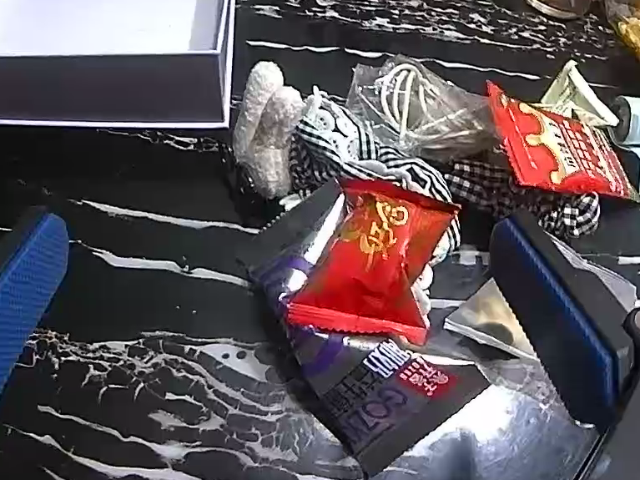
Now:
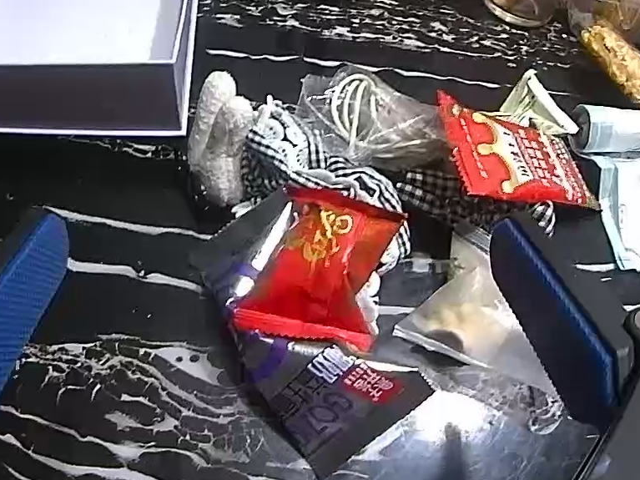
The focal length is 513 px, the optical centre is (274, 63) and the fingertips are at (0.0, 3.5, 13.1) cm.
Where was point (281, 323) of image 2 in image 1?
[336, 318]
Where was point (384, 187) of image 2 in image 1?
[435, 178]
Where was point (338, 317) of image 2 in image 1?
[394, 311]
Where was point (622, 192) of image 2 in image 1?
out of view
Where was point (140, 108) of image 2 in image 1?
[181, 100]
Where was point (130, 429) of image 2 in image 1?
[175, 428]
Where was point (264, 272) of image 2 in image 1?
[318, 265]
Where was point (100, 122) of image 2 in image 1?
[140, 114]
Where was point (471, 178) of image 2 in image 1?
[521, 168]
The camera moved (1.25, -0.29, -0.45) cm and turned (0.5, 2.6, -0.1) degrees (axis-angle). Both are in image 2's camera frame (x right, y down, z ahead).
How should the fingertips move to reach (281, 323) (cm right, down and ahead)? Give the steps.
Match in image 1: (336, 318)
Lens distortion: too large to triangulate
Depth by eye ≈ 18.0 cm
Right of the camera ≈ 0.3 cm
Down from the camera ≈ 10.1 cm
Offset = (right, down, depth) - fingertips = (0.3, 10.1, 18.0) - (0.0, 3.5, 13.1) = (0.3, 6.6, 4.9) cm
Between the fingers? no
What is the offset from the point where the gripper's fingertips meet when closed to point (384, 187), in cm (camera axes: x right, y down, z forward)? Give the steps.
Match in image 1: (435, 178)
Lens distortion: too large to triangulate
Depth by eye ≈ 23.7 cm
Right of the camera ≈ 5.3 cm
Down from the camera ≈ 6.0 cm
Offset = (right, down, depth) - fingertips = (5.3, 6.0, 23.7) - (0.0, 3.5, 13.1) = (5.3, 2.5, 10.6) cm
Between the fingers? no
